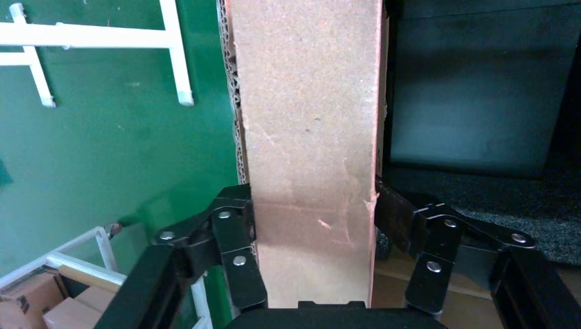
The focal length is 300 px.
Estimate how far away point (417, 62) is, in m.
0.355
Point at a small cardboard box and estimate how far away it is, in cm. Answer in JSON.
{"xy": [308, 136], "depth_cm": 12.4}
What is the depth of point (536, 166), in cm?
33.7
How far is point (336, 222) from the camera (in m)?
0.132
